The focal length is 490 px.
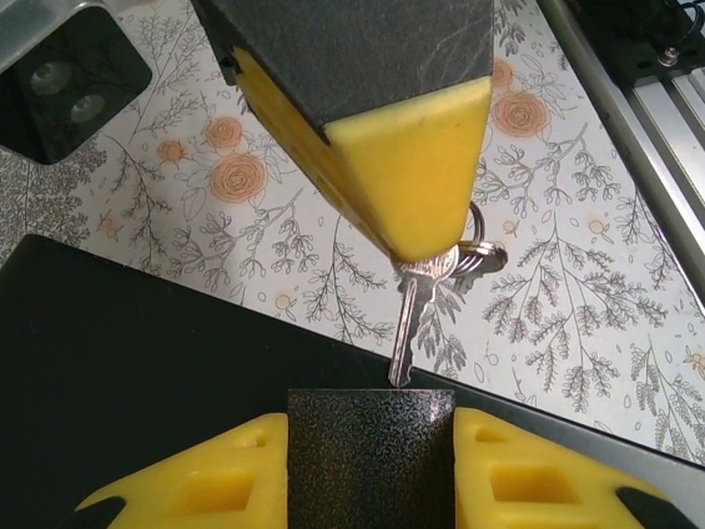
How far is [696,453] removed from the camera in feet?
0.828

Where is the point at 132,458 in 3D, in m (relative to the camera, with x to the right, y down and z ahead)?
(-0.047, 0.041, 0.104)

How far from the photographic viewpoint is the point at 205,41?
15.22 inches

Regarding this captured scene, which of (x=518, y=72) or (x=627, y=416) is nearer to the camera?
(x=627, y=416)

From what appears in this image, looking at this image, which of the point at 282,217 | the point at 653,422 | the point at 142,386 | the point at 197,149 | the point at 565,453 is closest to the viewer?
the point at 565,453

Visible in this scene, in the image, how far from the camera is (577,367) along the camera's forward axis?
0.273 meters

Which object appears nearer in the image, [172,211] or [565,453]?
[565,453]

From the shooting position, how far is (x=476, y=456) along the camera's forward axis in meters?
0.072

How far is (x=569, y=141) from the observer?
32.9 cm

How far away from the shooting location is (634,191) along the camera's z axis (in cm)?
31.2

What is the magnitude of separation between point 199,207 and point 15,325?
8.55 inches

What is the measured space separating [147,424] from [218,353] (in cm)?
2.1

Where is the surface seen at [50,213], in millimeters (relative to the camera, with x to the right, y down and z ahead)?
(-209, -35, 336)

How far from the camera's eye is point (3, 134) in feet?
0.383

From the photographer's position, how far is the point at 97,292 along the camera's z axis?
0.121 metres

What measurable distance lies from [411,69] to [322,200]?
0.258 m

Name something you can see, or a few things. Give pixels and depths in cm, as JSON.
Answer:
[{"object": "padlock", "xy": [371, 461], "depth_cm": 8.4}, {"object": "aluminium rail", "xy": [655, 147], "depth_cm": 32.4}]
